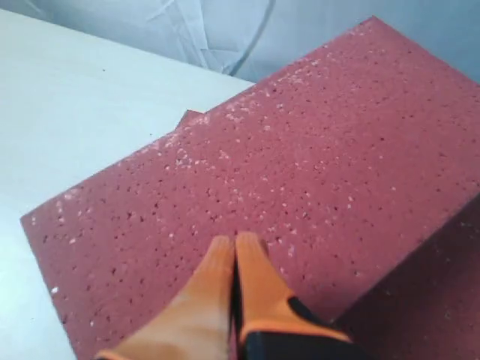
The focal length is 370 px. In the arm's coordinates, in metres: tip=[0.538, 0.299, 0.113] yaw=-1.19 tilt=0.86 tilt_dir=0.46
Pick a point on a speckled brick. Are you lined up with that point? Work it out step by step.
Speckled brick: pixel (342, 159)
Going straight down, the gripper lands at: (243, 284)
Gap right in the picture ≈ 0.048 m
Gap up in the picture ≈ 0.058 m
Picture right, in the arm's axes = (cos(yaw), sin(yaw)) = (cos(-1.19), sin(-1.19)) = (0.372, -0.928)
Picture up, in the arm's axes = (-sin(yaw), cos(yaw)) = (0.928, 0.372)
Move = gap right × picture right + gap up × picture up = 0.048 × (0.372, -0.928) + 0.058 × (0.928, 0.372) = (0.072, -0.023) m
Goal = tip + move = (0.538, 0.299) + (0.072, -0.023) = (0.610, 0.276) m
Length of the move = √(0.072² + (-0.023)²) = 0.076 m
Lined up (within 0.02 m)? 0.076 ≥ 0.02, so no
